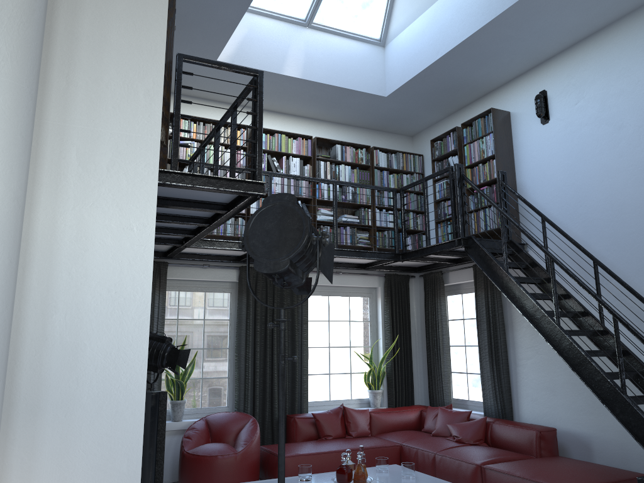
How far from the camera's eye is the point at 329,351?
736cm

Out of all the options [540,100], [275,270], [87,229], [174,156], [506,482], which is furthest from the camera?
[540,100]

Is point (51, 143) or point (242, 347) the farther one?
point (242, 347)

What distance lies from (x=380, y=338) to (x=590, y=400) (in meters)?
2.90

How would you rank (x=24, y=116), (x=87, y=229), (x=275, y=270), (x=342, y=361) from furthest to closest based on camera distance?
(x=342, y=361)
(x=275, y=270)
(x=87, y=229)
(x=24, y=116)

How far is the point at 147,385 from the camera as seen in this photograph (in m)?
6.05

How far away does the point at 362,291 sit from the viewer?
25.5ft

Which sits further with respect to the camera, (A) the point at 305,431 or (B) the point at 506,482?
(A) the point at 305,431

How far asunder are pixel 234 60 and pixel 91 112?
4.55 m

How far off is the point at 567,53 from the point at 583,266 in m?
2.30

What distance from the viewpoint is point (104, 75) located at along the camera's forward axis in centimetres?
203

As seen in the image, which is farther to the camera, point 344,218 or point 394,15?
point 344,218

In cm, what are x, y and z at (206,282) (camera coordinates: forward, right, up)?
(684, -142, -77)

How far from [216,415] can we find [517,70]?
5228mm

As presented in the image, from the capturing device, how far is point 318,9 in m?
6.72

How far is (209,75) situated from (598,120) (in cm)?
426

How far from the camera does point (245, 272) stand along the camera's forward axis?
22.5ft

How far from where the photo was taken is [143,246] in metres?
1.97

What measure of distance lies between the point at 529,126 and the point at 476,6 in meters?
1.55

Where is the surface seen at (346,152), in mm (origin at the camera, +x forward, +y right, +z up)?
(7657, 333, 916)

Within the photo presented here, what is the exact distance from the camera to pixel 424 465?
577 cm

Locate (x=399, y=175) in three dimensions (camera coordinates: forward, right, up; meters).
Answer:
(7.96, 1.10, 0.62)

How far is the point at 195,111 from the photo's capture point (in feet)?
23.3
